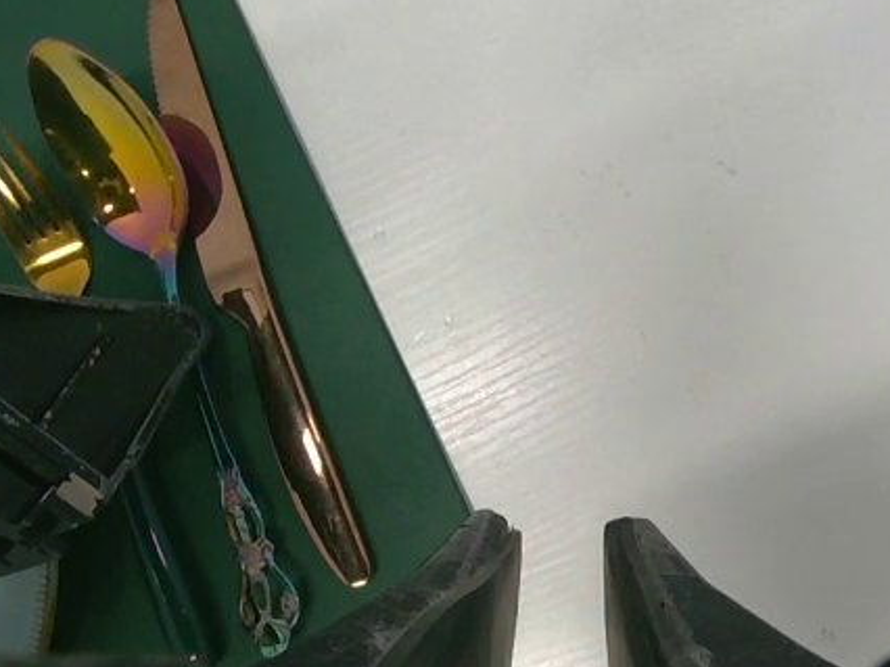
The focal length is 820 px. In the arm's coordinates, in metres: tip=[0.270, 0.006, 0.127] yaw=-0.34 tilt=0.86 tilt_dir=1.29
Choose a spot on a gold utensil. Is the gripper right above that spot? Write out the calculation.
Gold utensil: pixel (13, 189)
Where the gripper would land: (588, 482)
Gap right in the picture ≈ -0.196 m
Gap up in the picture ≈ 0.099 m
Picture right, in the arm's axes = (cos(yaw), sin(yaw)) = (cos(-0.34), sin(-0.34)) = (0.943, -0.333)
Picture up, in the arm's axes = (-sin(yaw), cos(yaw)) = (0.333, 0.943)
Move = gap right × picture right + gap up × picture up = -0.196 × (0.943, -0.333) + 0.099 × (0.333, 0.943) = (-0.152, 0.159) m
Goal = tip + move = (0.270, 0.006) + (-0.152, 0.159) = (0.118, 0.165) m
Length of the move = √((-0.152)² + 0.159²) = 0.220 m
Lined up (within 0.02 m)? 0.220 ≥ 0.02, so no
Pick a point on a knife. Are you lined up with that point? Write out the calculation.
Knife: pixel (230, 262)
Where the gripper would land: (588, 482)
Gap right in the picture ≈ -0.118 m
Gap up in the picture ≈ 0.073 m
Picture right, in the arm's axes = (cos(yaw), sin(yaw)) = (cos(-0.34), sin(-0.34)) = (0.943, -0.333)
Picture up, in the arm's axes = (-sin(yaw), cos(yaw)) = (0.333, 0.943)
Move = gap right × picture right + gap up × picture up = -0.118 × (0.943, -0.333) + 0.073 × (0.333, 0.943) = (-0.087, 0.108) m
Goal = tip + move = (0.270, 0.006) + (-0.087, 0.108) = (0.183, 0.114) m
Length of the move = √((-0.087)² + 0.108²) = 0.139 m
Lined up (within 0.02 m)? 0.139 ≥ 0.02, so no
